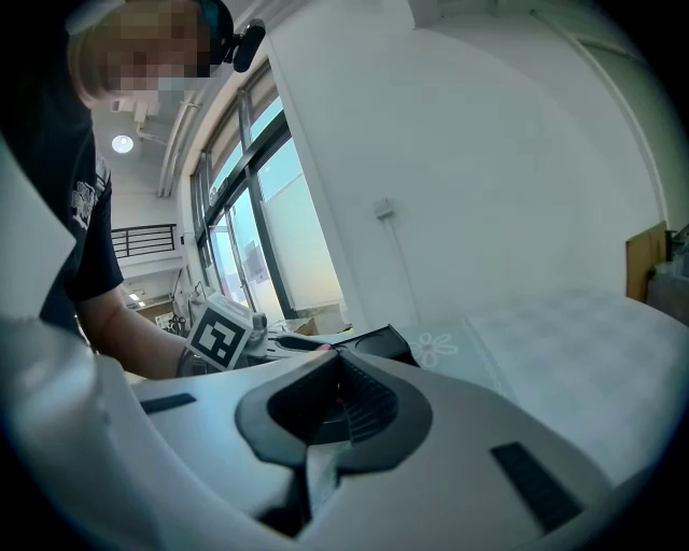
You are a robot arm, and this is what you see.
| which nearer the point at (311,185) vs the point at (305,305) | The point at (311,185). |
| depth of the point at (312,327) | 1.26 metres. |
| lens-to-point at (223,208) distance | 2.01 metres. |
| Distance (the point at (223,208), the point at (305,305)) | 1.95 metres. |
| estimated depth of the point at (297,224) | 1.48 metres. |
